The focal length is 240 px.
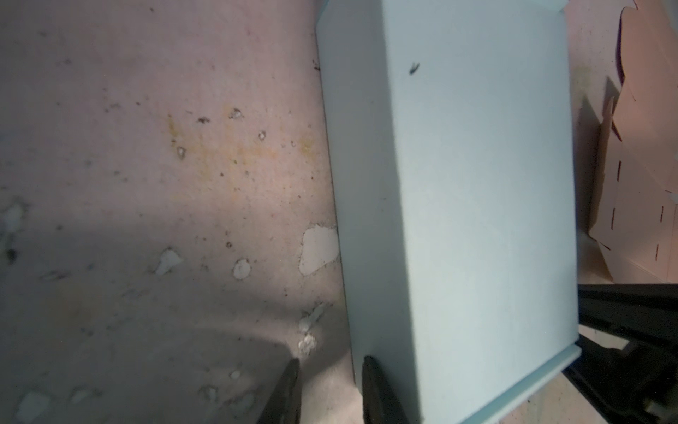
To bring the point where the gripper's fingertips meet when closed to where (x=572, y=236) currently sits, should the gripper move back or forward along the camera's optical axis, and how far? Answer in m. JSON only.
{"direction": "forward", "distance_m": 0.027}

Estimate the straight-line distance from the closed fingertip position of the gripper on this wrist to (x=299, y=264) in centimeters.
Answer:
4.0

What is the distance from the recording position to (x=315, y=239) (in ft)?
0.329

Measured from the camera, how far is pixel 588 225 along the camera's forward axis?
210 millimetres

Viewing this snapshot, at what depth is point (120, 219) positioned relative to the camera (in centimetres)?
7.4

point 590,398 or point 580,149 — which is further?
point 580,149

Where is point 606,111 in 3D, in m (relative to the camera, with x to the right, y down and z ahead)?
(0.256, -0.104, 0.221)

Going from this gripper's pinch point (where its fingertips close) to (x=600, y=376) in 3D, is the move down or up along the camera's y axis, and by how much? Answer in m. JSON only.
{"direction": "down", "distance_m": 0.021}

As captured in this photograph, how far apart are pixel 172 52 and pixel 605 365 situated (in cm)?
24.5

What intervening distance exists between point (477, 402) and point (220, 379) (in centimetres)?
9.5

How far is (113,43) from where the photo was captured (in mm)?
73

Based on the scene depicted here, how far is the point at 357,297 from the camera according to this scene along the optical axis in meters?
0.098

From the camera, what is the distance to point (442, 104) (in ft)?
0.267

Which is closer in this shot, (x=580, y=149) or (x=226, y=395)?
(x=226, y=395)

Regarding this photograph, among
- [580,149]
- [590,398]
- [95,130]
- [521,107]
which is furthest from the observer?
[580,149]

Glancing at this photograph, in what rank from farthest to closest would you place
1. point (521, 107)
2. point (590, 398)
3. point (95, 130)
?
point (590, 398)
point (521, 107)
point (95, 130)

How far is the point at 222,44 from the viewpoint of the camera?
8.5 cm

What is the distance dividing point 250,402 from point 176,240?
0.063 meters

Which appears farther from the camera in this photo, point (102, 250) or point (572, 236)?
point (572, 236)

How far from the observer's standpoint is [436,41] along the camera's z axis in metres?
0.080

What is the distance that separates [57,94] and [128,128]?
1.7 cm

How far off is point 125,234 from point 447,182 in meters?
0.107

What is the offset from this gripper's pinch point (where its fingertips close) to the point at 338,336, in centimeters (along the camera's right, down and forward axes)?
(0.4, -0.7, 1.2)

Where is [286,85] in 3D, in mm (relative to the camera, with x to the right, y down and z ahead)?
(-17, -54, 94)

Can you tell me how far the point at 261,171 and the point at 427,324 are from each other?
0.254ft

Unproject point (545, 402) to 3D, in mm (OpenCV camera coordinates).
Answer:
(169, 125, 186)

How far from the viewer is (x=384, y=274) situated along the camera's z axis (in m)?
0.083
